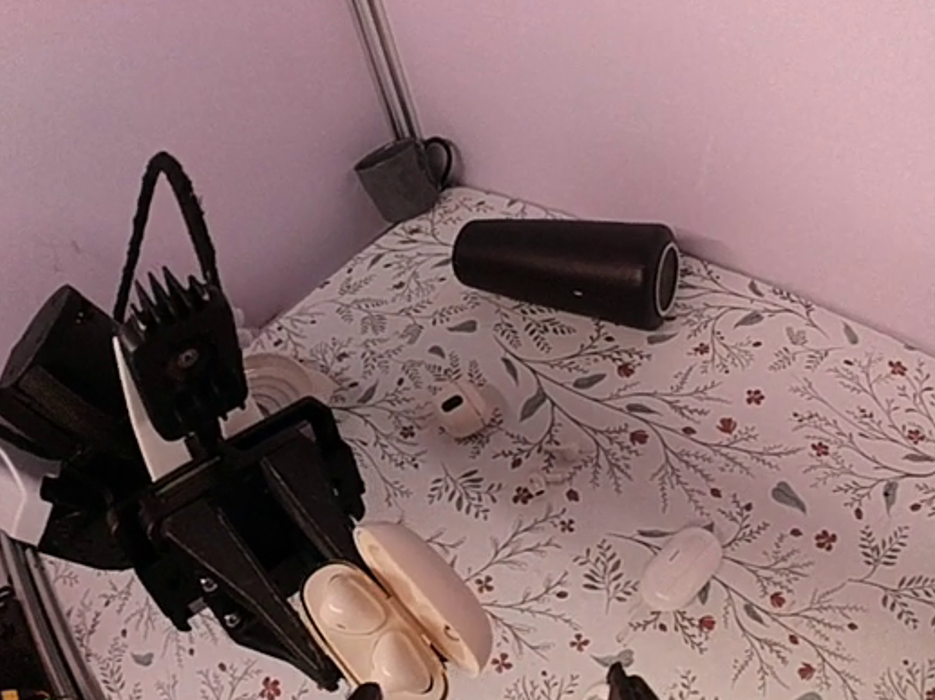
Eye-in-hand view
Suppose the closed white case @ (684, 567) exactly fills one box and the black cylinder @ (572, 268) exactly fills another. Which box holds the black cylinder @ (572, 268), the smaller box or the bigger box?
A) the bigger box
B) the smaller box

A) the bigger box

Does the closed white case @ (684, 567) lie within pixel columns width / 2 to width?
A) no
B) yes

B) yes

